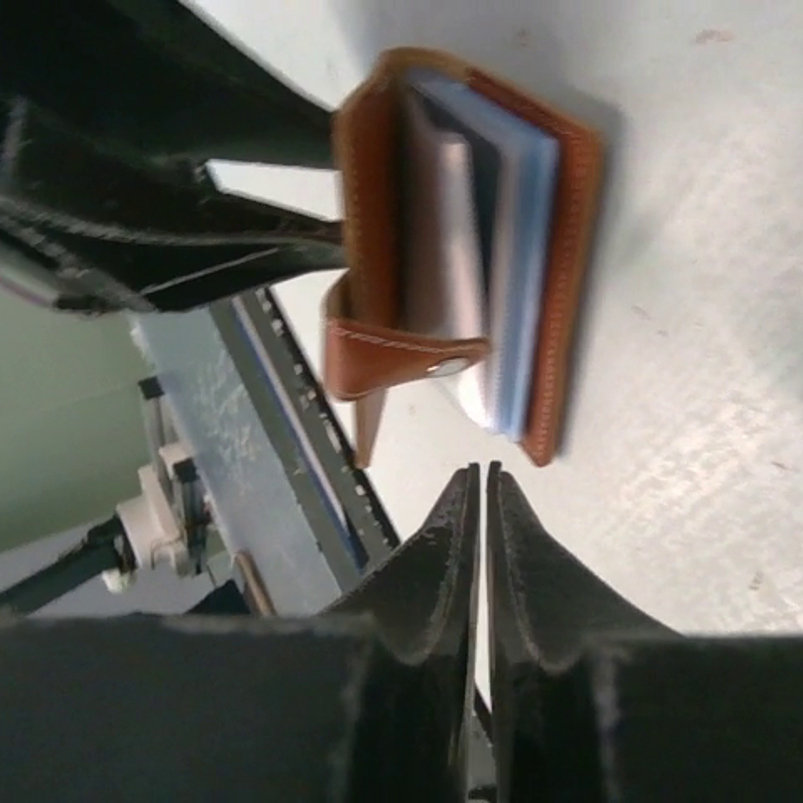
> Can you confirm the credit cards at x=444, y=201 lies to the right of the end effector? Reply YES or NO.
NO
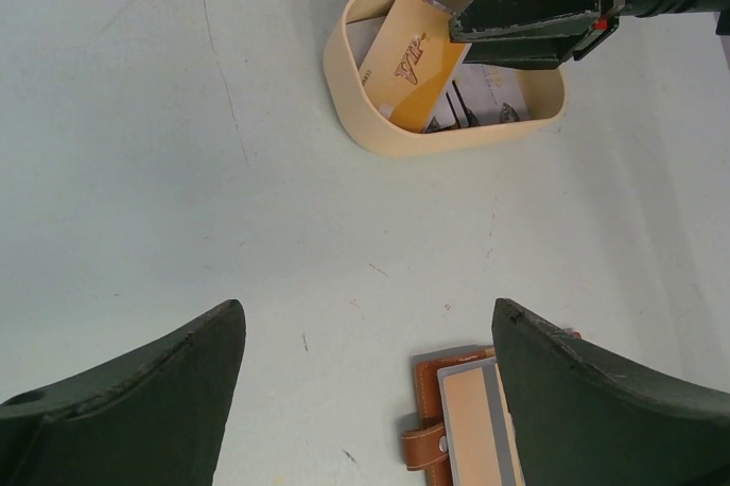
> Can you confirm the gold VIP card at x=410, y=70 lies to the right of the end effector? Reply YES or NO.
YES
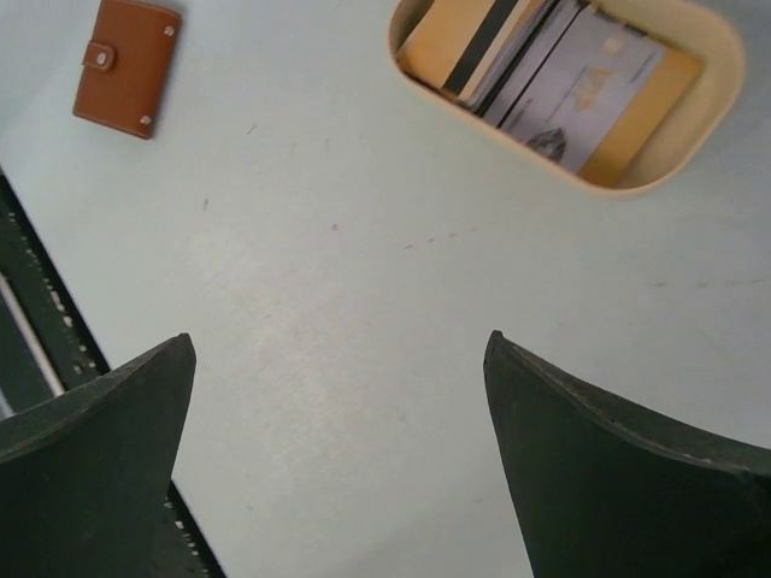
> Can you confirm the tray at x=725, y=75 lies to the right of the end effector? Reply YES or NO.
YES
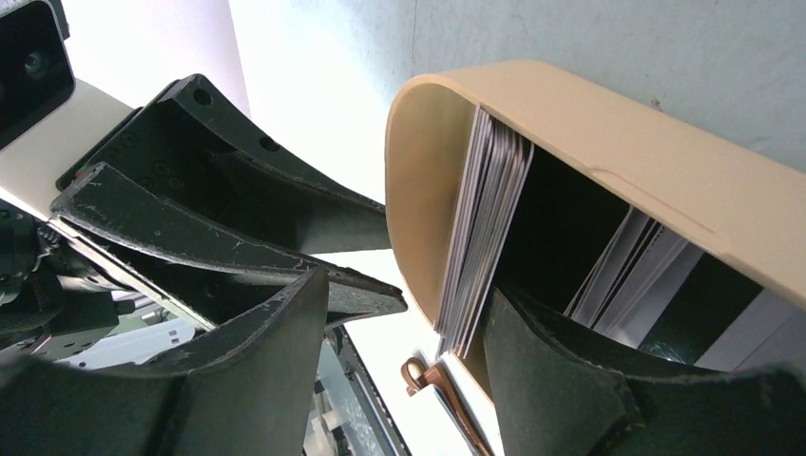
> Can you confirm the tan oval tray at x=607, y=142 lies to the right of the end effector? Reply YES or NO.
YES
